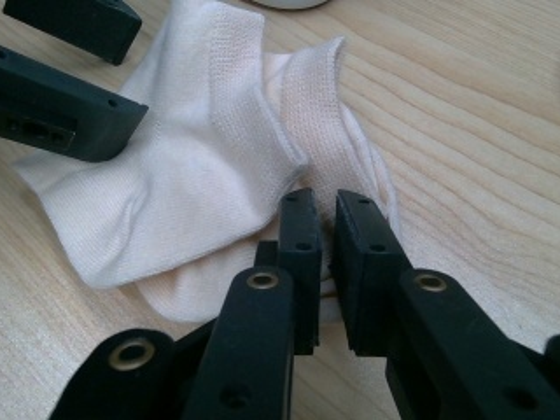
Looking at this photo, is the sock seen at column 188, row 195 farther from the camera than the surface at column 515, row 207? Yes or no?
no
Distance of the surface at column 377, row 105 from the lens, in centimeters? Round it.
14 centimeters
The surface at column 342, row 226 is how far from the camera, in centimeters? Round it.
8 centimeters
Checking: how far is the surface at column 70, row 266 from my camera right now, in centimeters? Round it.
12 centimeters
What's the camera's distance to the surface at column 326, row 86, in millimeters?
101 millimeters
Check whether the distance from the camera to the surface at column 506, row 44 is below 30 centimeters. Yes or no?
yes
